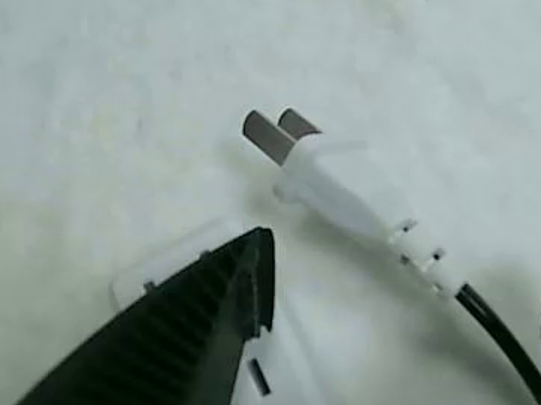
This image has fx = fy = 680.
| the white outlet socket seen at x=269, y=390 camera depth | 13.0 centimeters |
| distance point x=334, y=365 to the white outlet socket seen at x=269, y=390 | 1.5 centimeters |
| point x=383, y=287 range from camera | 13.9 centimeters |
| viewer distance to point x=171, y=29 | 16.8 centimeters |
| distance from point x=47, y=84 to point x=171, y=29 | 3.4 centimeters |
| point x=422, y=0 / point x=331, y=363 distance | 8.5 centimeters |
